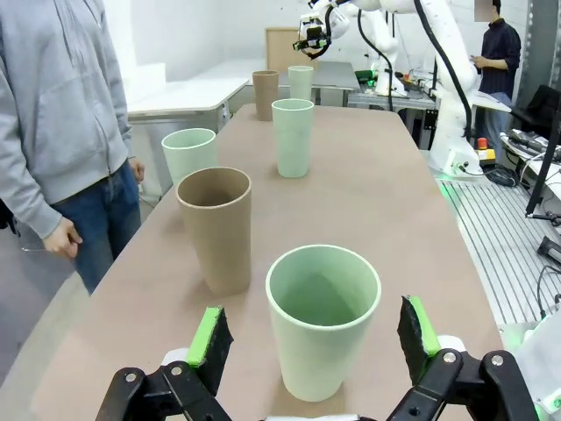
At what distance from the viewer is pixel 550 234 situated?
718 millimetres

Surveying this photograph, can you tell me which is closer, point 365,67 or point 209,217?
point 209,217

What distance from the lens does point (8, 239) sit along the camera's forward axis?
6.225ft

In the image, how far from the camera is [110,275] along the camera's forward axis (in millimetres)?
447

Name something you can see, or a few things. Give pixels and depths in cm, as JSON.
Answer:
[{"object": "mint cup", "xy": [322, 352], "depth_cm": 21.3}]

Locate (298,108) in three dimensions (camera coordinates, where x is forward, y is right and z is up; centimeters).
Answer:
(66.2, 3.7, 23.3)

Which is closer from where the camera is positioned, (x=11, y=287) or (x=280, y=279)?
(x=280, y=279)

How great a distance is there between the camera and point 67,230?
644 mm

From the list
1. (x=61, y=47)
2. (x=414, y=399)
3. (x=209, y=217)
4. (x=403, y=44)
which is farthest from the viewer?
(x=403, y=44)

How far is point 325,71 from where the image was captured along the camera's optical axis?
7.837 ft

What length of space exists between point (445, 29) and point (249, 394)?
100.1cm

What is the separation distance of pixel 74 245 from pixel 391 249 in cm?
72.0

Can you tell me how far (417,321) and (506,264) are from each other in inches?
28.81

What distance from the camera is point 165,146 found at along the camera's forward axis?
49.3cm

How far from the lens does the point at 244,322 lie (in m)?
0.385

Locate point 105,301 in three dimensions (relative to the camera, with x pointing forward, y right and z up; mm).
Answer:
(405, -256, -124)

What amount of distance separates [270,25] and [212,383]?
3.723m

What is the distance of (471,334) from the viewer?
0.346 metres
